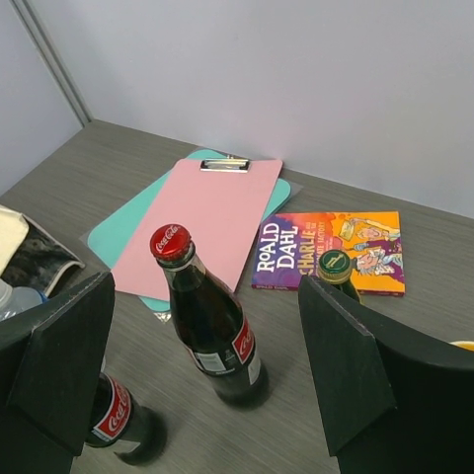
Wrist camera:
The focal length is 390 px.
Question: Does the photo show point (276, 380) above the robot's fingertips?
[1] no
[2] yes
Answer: 1

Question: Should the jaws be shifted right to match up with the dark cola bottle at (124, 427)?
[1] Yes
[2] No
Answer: 2

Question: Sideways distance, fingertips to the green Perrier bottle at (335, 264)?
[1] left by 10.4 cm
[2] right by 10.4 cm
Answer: 2

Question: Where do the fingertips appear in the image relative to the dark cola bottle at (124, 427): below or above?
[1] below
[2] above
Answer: 2

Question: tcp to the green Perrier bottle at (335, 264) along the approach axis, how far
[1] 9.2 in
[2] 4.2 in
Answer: 2

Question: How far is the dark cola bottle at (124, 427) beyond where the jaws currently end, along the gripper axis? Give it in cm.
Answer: 1.1 cm

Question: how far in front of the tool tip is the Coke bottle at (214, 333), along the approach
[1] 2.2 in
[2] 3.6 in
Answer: 1

